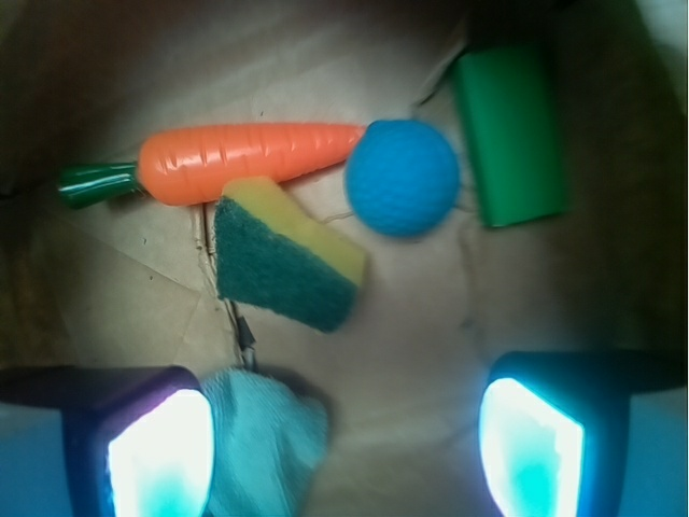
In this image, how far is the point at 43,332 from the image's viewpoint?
177mm

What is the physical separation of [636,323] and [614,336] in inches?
0.40

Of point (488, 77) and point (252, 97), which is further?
point (252, 97)

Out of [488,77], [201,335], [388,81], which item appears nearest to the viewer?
[488,77]

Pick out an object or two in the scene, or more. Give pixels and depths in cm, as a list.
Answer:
- blue cloth (264, 442): 14.9 cm

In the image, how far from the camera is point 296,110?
14.6 centimetres

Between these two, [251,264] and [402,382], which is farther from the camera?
[402,382]

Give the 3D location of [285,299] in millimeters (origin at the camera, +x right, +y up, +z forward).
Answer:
(-15, -13, 129)

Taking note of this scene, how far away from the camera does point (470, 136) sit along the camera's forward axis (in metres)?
0.13

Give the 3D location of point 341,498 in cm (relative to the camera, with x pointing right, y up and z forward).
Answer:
(0.7, -11.4, 16.8)

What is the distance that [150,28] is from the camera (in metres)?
0.15

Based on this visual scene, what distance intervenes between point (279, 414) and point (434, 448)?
72 millimetres

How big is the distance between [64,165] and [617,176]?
0.24 metres

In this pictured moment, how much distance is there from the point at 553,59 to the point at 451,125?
0.04m

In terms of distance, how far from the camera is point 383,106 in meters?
0.14

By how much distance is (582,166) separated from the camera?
13.1 centimetres

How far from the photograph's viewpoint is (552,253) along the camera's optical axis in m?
0.14

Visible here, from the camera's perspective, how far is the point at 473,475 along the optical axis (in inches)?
6.18
